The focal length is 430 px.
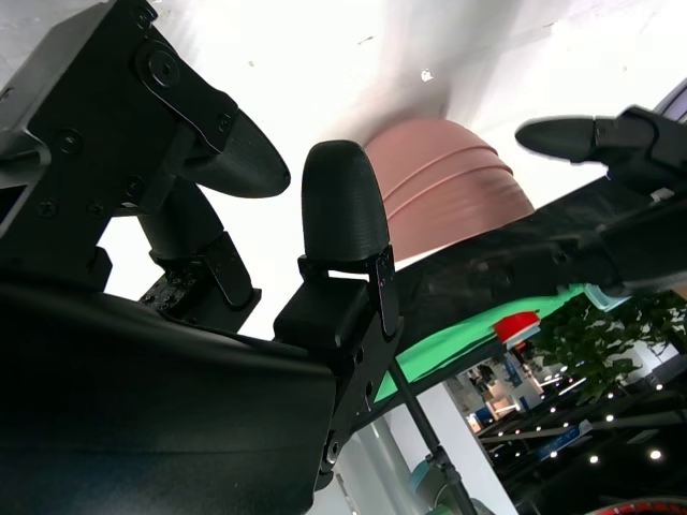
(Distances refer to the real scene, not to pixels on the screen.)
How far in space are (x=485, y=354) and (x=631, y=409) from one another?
322.0cm

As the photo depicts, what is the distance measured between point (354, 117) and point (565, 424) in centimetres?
417.8

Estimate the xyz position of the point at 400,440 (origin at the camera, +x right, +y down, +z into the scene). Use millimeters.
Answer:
(273, 900, 2114)

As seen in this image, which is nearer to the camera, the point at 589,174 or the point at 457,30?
the point at 457,30

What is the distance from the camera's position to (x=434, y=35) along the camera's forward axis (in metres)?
0.27

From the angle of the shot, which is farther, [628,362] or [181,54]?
[628,362]

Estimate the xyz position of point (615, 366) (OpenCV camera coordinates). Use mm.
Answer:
(2037, 799, 3171)

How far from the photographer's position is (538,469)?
380.1 centimetres

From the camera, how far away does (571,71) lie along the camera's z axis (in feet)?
1.28

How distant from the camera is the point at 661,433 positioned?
3.30 meters

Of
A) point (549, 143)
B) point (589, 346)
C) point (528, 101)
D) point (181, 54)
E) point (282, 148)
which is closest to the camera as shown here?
point (181, 54)

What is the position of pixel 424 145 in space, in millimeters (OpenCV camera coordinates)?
(56, -82, 302)

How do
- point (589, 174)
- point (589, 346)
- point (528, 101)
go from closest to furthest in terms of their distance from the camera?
point (528, 101)
point (589, 174)
point (589, 346)

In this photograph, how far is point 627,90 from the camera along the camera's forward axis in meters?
0.49

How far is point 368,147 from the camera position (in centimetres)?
33.4

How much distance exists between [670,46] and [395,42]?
1.274 feet

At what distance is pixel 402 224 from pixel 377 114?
0.08 metres

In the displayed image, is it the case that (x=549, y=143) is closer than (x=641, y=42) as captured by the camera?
Yes

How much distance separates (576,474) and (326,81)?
438.8cm

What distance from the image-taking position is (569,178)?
0.68 meters

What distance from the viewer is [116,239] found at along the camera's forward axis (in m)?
0.29

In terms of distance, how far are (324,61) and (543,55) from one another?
21.2 centimetres

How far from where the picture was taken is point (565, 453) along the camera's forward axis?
3.69 metres
